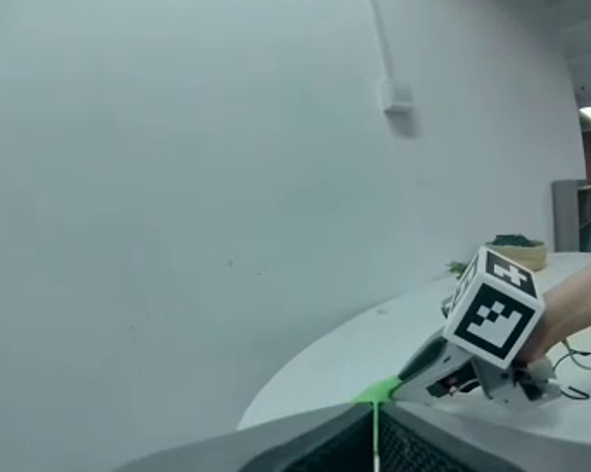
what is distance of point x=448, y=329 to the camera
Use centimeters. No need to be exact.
18 cm
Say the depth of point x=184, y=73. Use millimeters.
561 mm
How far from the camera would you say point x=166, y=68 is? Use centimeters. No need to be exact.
55 cm
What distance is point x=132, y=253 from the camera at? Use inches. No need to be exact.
21 in
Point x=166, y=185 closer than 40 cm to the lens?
no
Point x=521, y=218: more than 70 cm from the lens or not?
yes
